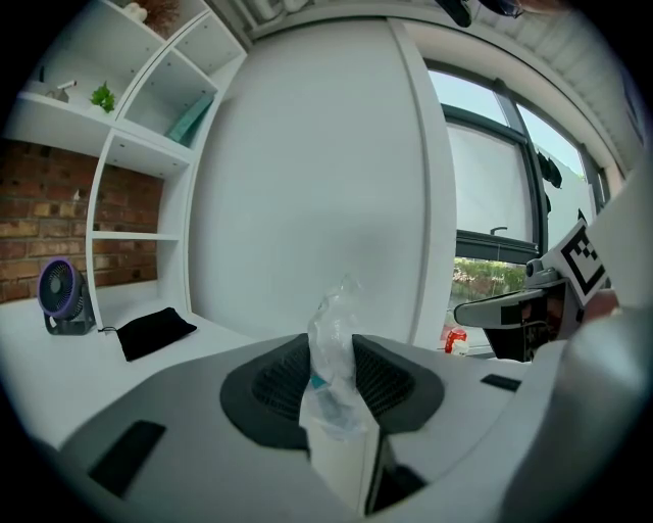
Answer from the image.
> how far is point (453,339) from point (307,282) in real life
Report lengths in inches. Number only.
33.2
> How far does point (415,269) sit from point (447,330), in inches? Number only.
24.6
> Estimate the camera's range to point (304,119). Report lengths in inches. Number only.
18.4
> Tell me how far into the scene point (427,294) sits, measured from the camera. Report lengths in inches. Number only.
16.3
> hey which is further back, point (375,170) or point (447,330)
point (447,330)
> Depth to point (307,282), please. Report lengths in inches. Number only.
19.6
